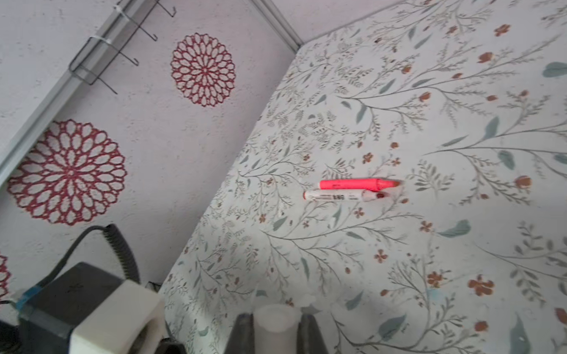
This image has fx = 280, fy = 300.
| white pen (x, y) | (339, 196) |
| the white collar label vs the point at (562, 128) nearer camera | white collar label not visible |
